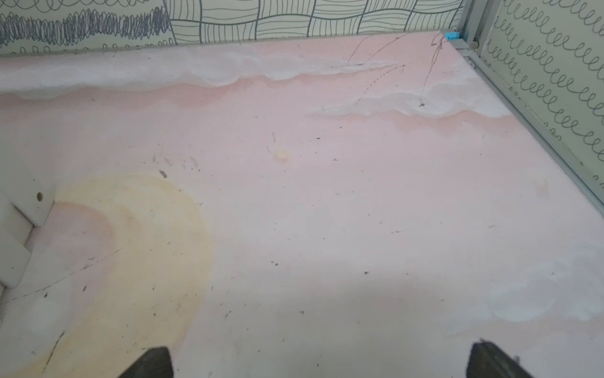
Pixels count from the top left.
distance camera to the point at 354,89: 315 millimetres
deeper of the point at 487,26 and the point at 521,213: the point at 487,26
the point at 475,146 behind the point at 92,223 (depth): 41 millimetres
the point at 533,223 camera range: 214 millimetres
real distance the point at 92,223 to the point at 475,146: 293 millimetres
